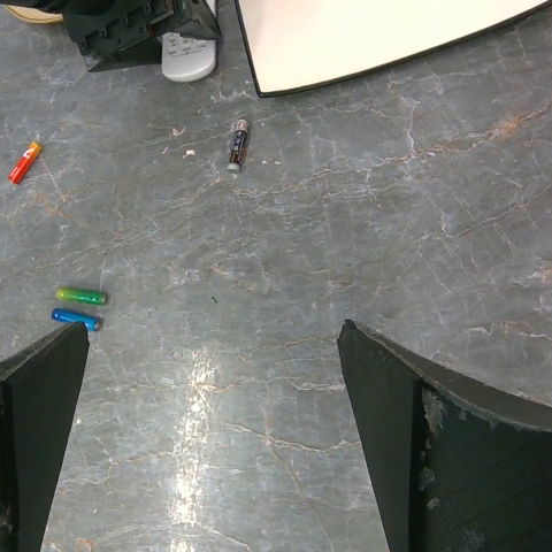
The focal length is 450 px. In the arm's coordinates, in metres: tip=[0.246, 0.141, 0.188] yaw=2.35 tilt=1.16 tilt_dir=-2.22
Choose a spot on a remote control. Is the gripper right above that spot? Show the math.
Remote control: at (188, 58)
Going straight down, the gripper lands at: (293, 361)
Gap right in the picture ≈ -0.068 m
Gap up in the picture ≈ 0.246 m
Picture right, in the arm's axes = (cos(yaw), sin(yaw)) = (cos(2.35), sin(2.35)) = (-0.703, 0.711)
Picture up, in the arm's axes = (-sin(yaw), cos(yaw)) = (-0.711, -0.703)
Move = gap right * picture right + gap up * picture up = -0.068 * (-0.703, 0.711) + 0.246 * (-0.711, -0.703) = (-0.127, -0.221) m
Target = tip + move = (0.246, 0.141) + (-0.127, -0.221) = (0.119, -0.080) m
Length of the move = sqrt((-0.127)^2 + (-0.221)^2) = 0.255 m
Lined up (within 0.02 m)? 0.255 >= 0.02, so no
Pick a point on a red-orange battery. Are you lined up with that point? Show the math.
Red-orange battery: at (16, 175)
Going straight down, the gripper lands at: (293, 361)
Gap right in the picture ≈ -0.244 m
Gap up in the picture ≈ 0.177 m
Picture right, in the arm's axes = (cos(yaw), sin(yaw)) = (cos(2.35), sin(2.35)) = (-0.703, 0.711)
Picture up, in the arm's axes = (-sin(yaw), cos(yaw)) = (-0.711, -0.703)
Move = gap right * picture right + gap up * picture up = -0.244 * (-0.703, 0.711) + 0.177 * (-0.711, -0.703) = (0.046, -0.298) m
Target = tip + move = (0.246, 0.141) + (0.046, -0.298) = (0.292, -0.157) m
Length of the move = sqrt(0.046^2 + (-0.298)^2) = 0.302 m
Lined up (within 0.02 m)? 0.302 >= 0.02, so no
